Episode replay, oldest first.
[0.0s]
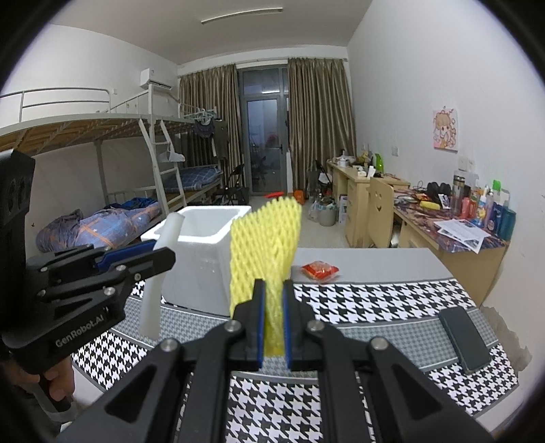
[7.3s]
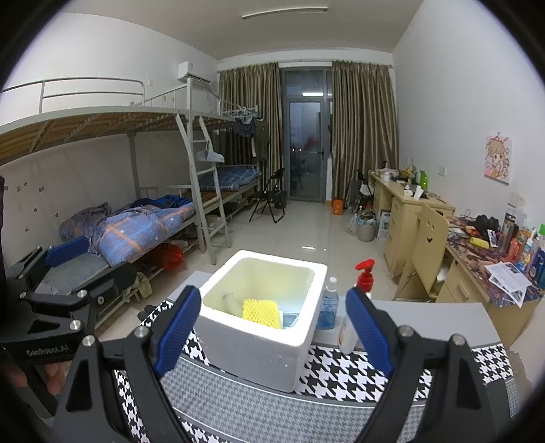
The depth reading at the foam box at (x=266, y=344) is 22 centimeters.
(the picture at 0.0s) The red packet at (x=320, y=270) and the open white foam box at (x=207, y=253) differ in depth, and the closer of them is the open white foam box.
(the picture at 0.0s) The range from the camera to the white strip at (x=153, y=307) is 13 centimeters.
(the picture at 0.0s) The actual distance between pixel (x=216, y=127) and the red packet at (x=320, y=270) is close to 331 centimeters.
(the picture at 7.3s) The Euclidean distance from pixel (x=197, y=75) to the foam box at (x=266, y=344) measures 387 centimeters.
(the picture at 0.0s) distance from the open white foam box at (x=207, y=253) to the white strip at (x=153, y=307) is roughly 17 centimeters
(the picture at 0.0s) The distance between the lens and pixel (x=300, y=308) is 9 centimeters.
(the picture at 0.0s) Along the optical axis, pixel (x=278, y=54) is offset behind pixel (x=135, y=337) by 245 centimeters.
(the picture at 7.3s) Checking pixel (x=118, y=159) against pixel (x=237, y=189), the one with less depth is pixel (x=118, y=159).
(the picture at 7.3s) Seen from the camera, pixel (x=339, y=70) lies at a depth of 260 centimeters.
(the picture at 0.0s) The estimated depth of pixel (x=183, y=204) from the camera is 213 centimeters.
